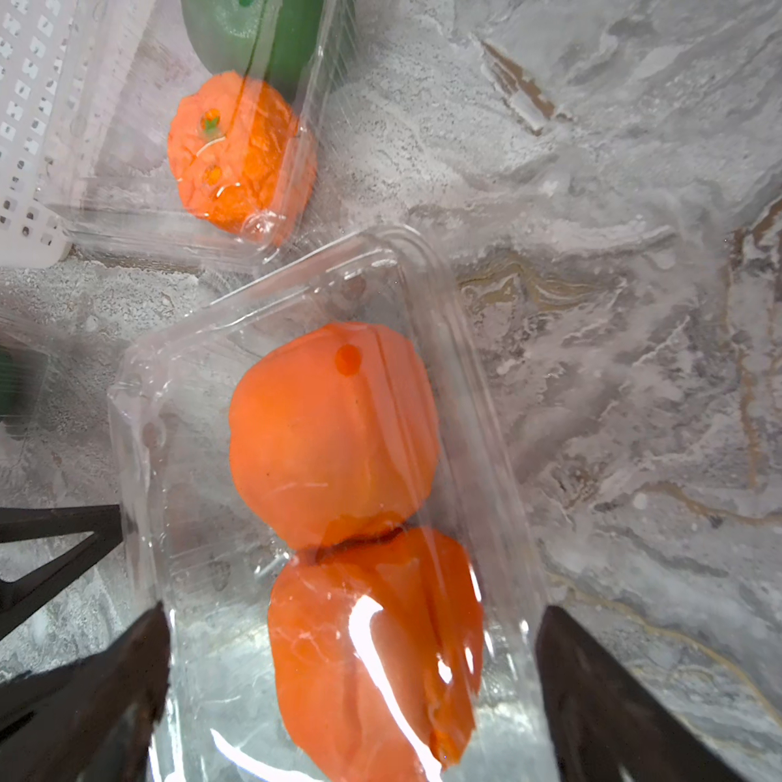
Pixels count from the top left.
Only counting the approach direction, the container located at column 147, row 440 is forward of the fingertip plane by 14 centimeters.
Compared with the fingertips, the container located at column 147, row 440 sits off to the side by 11 centimeters left.
